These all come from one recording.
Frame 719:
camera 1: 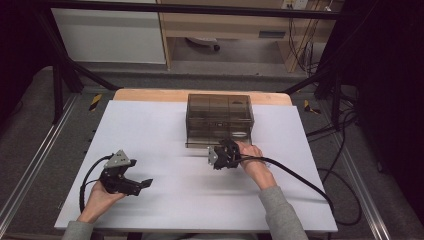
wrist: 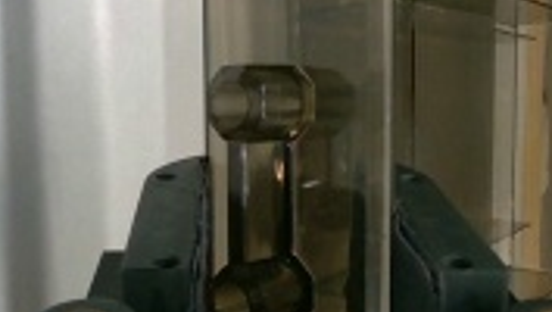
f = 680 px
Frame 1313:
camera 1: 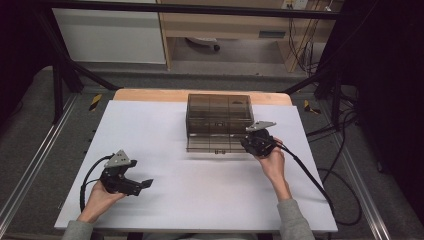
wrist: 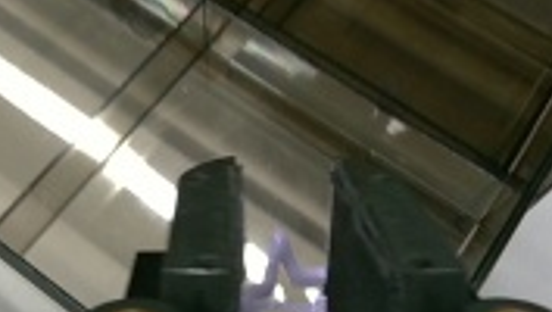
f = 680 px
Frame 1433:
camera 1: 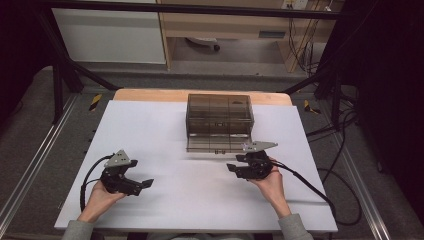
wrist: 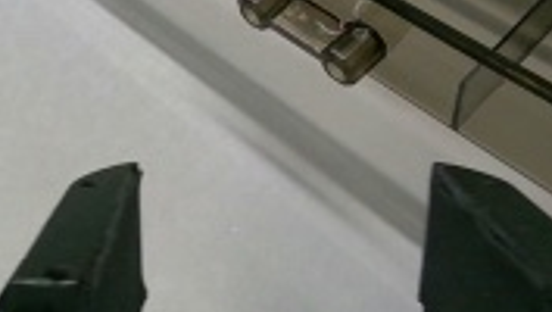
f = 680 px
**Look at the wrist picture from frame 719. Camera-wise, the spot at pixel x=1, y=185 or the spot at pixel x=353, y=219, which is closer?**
The spot at pixel x=353, y=219.

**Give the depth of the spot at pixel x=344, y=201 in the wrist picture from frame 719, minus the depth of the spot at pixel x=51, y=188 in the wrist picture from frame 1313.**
-0.080 m.

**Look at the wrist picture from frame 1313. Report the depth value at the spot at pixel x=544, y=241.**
0.185 m.

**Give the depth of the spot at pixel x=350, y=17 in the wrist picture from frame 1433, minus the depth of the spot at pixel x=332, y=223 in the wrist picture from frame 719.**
0.050 m.

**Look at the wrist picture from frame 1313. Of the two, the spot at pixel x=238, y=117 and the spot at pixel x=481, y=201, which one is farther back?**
The spot at pixel x=238, y=117.

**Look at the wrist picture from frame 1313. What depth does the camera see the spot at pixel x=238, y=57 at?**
0.197 m.

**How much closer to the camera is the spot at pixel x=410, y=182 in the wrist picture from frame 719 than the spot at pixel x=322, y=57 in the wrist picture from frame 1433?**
0.048 m.

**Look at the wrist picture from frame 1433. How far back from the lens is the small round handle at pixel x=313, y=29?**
0.148 m.

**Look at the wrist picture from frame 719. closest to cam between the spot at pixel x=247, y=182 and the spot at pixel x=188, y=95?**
The spot at pixel x=247, y=182.

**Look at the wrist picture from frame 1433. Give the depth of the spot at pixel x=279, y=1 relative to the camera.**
0.152 m.

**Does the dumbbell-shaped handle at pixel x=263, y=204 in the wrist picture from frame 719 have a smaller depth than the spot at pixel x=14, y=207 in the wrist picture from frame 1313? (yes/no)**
Yes.

